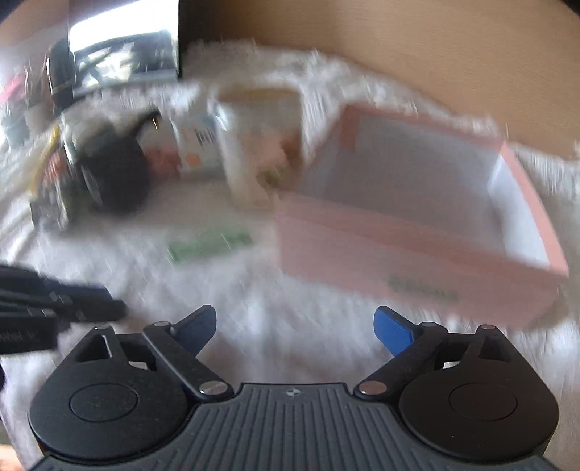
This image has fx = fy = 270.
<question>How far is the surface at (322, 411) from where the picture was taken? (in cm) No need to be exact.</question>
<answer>5 cm.</answer>
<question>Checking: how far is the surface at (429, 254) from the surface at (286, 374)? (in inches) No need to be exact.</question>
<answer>4 in.</answer>
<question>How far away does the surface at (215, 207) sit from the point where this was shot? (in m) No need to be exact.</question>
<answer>0.23 m.</answer>
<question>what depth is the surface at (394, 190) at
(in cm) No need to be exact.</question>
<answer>24 cm.</answer>
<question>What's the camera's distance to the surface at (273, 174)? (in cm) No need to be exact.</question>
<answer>19 cm.</answer>
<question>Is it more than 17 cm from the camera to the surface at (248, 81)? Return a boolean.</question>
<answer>True</answer>
